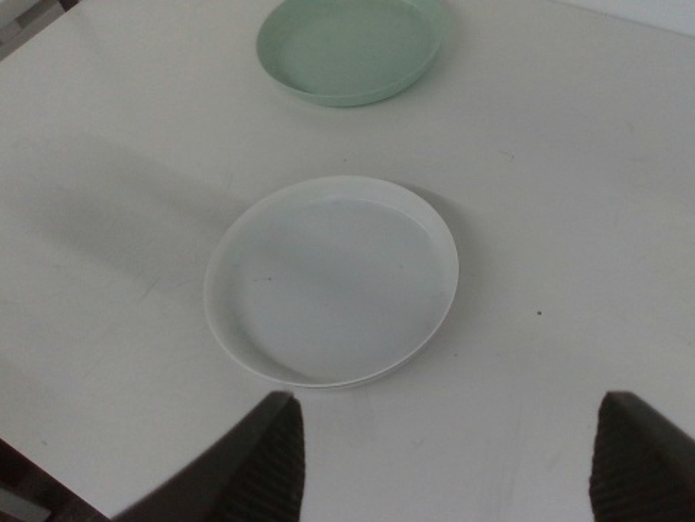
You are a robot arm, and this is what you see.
The forward distance from the fingertips along the gripper's pointing direction to the white bowl at (333, 279) is 35.6 centimetres.
To grasp the white bowl at (333, 279), the jaws have to slide left.
